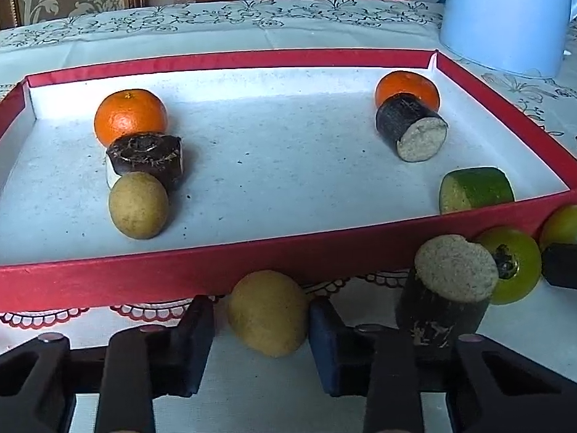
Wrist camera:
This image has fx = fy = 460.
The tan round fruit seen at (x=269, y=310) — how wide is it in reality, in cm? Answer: 3.0
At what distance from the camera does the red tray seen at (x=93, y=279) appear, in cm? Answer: 15.6
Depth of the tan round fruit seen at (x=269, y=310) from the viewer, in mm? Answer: 148
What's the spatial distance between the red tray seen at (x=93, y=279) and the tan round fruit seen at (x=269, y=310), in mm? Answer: 63
